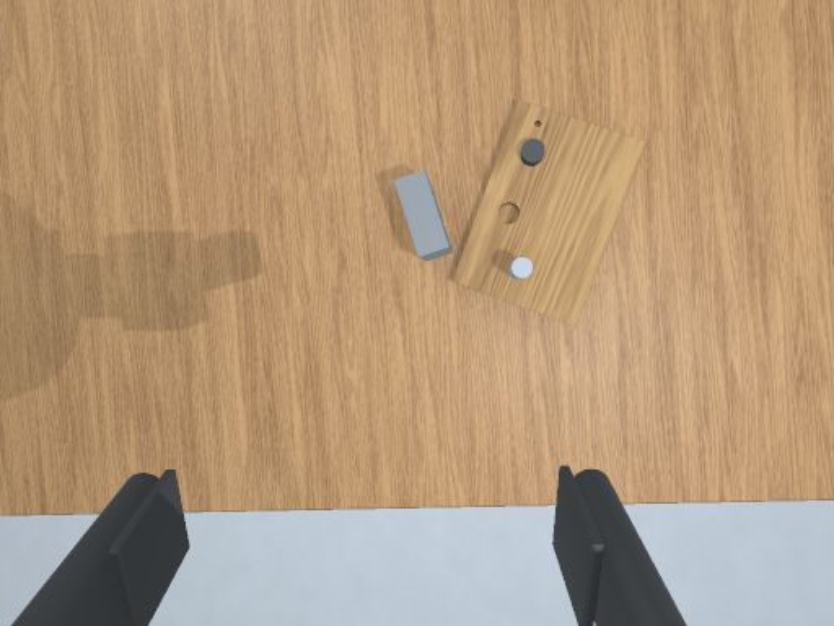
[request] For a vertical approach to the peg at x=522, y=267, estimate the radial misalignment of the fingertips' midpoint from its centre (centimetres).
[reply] 7.9
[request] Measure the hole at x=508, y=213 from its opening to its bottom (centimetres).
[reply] 1.2
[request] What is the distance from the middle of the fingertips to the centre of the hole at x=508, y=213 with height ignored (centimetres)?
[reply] 11.5
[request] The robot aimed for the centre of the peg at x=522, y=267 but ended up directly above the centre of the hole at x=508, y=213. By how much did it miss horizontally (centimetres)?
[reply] 4.7
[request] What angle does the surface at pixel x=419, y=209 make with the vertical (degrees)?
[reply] 90
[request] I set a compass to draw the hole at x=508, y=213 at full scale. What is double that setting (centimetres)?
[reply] 1.8
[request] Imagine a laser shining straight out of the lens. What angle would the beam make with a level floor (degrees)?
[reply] 83
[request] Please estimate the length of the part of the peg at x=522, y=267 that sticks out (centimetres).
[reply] 4.5
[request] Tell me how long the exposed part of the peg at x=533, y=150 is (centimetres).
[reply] 1.3
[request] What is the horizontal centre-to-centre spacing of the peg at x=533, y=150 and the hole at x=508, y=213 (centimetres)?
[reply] 5.0
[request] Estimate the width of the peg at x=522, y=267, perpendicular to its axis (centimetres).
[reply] 1.5
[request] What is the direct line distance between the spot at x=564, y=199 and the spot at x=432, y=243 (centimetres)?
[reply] 11.8
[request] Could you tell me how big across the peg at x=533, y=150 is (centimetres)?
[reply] 1.9
